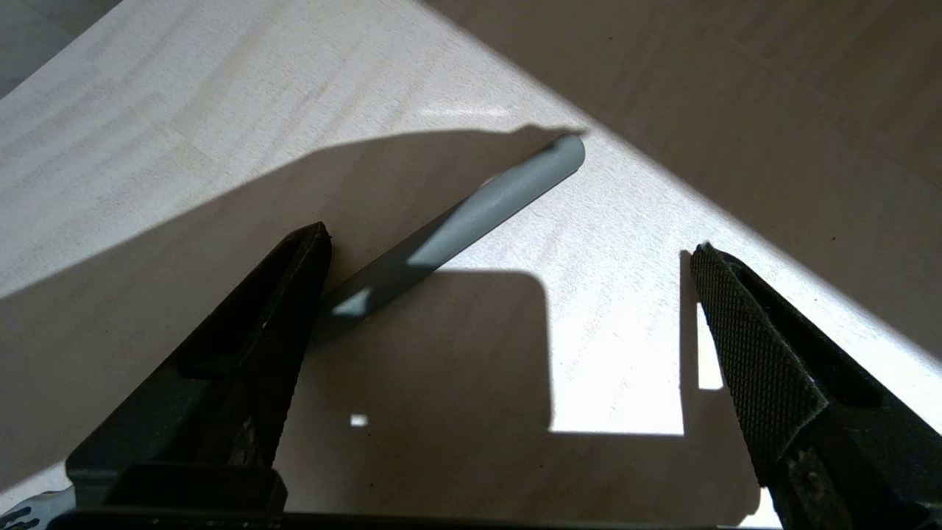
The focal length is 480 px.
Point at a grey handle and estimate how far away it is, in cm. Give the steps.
Position in the image: (471, 213)
Edges: (434, 219), (458, 254)
Span in pixels = sqrt((458 - 434)^2 + (254 - 219)^2) = 42 px
Actual span: about 1.1 cm
Depth = focal length * actual span / span in pixels = 480 * 1.1 / 42 = 12.6 cm
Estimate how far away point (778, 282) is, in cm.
13.6
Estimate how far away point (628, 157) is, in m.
0.141
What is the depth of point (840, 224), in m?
0.140
